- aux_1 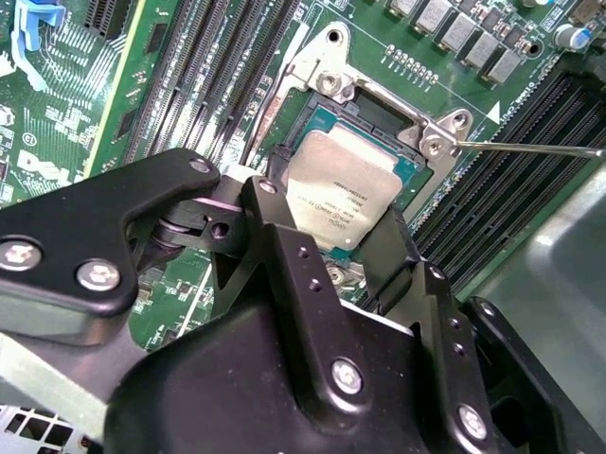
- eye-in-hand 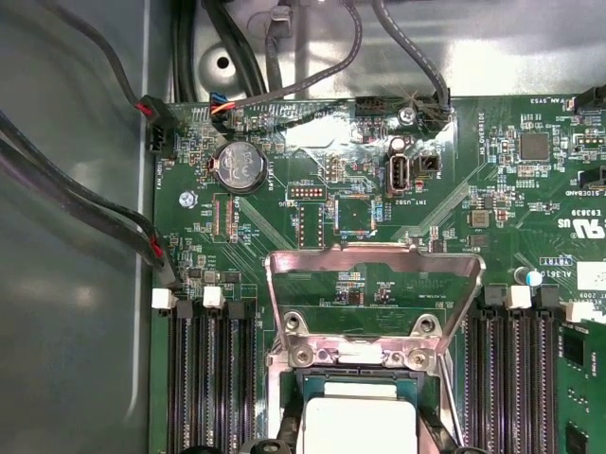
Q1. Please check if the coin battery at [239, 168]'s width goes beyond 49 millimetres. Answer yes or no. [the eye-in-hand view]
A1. no

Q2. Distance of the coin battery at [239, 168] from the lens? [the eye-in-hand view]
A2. Estimated at 153 millimetres.

